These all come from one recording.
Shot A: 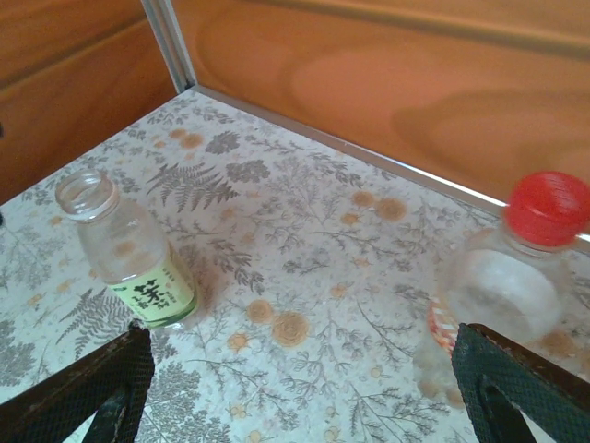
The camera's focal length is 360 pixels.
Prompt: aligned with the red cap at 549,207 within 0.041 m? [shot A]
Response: No

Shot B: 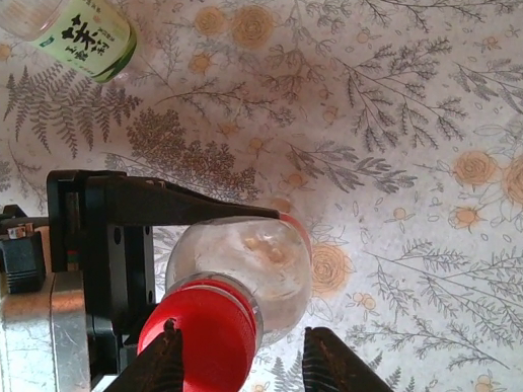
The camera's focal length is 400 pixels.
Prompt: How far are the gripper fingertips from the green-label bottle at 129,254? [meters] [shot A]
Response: About 0.235 m

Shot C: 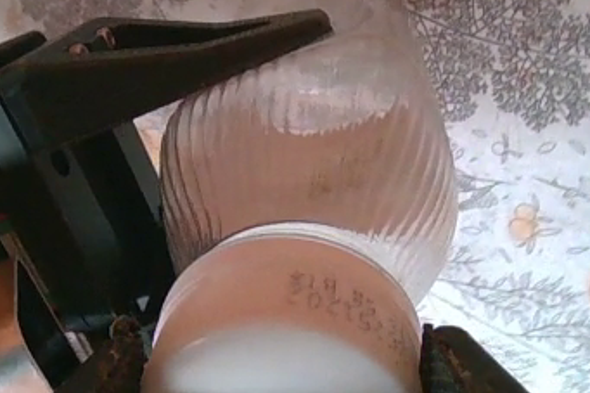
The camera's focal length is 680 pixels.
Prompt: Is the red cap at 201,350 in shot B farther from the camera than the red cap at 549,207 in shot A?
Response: No

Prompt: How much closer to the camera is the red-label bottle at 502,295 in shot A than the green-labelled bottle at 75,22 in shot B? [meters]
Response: 0.094 m

